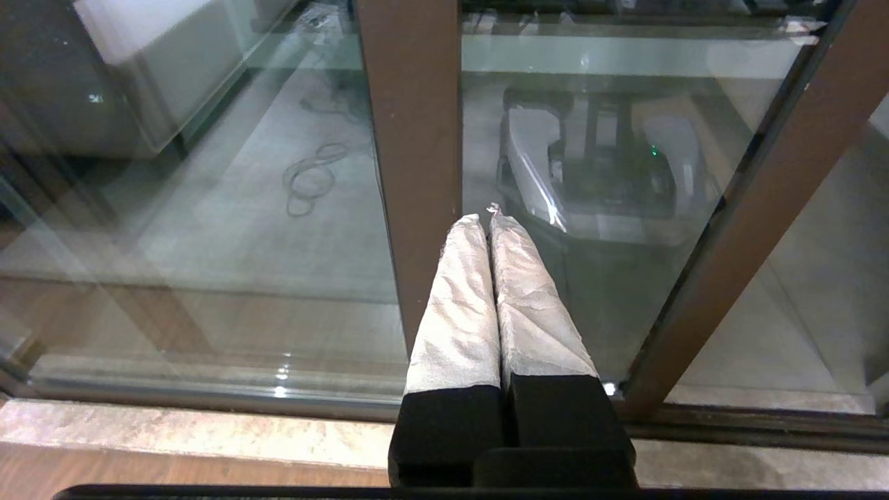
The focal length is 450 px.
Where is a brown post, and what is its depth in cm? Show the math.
Pixel: (417, 138)
Edge pixels: (379, 177), (461, 165)
Size in the image = √((461 − 379)² + (177 − 165)²) = 83 px
Physical size ≈ 8.8 cm
Distance from the camera = focal length × physical size / size in the image = 450 × 8.8 / 83 = 47.7 cm
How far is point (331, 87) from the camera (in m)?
0.45
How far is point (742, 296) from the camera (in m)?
0.74
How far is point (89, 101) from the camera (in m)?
0.49
